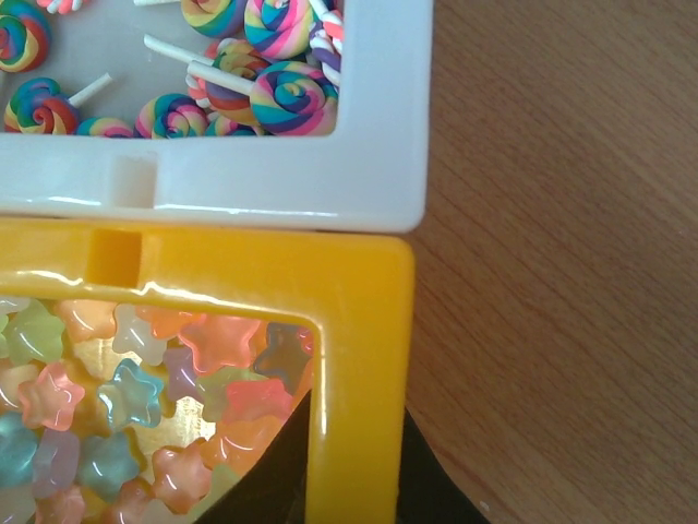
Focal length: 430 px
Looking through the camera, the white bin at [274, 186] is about 2.8 inches away.
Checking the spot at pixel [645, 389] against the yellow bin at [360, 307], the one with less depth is the yellow bin at [360, 307].
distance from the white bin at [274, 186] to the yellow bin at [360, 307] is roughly 1.0 inches
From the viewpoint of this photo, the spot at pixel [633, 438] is 4.2 inches away.
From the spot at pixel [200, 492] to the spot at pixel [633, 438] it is 4.5 inches.
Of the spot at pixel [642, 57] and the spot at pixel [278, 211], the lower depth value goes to the spot at pixel [278, 211].
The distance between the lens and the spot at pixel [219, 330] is 4.4 inches.
